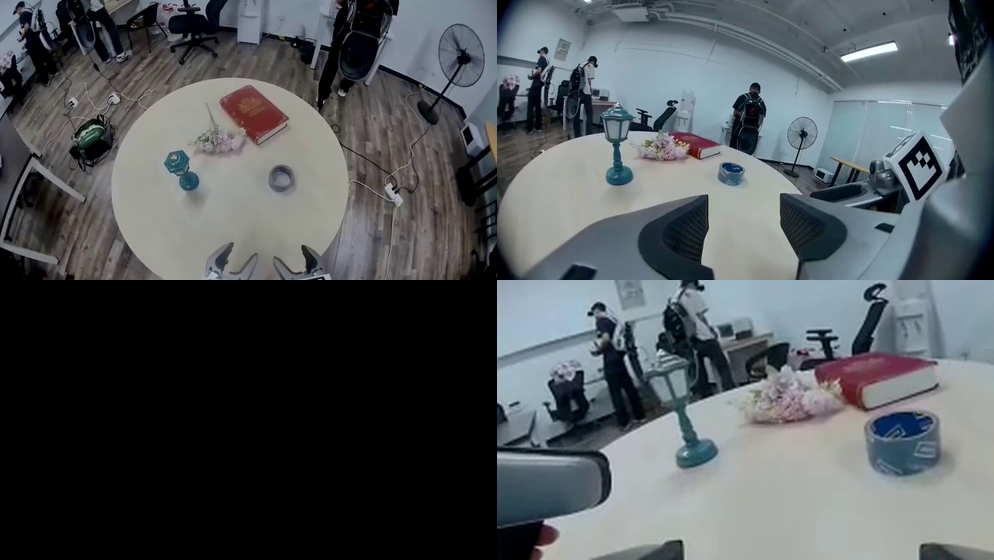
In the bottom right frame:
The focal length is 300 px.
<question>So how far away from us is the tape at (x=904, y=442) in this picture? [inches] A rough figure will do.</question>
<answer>About 12 inches</answer>
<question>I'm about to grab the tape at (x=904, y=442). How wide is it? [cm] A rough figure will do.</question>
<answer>About 8 centimetres</answer>
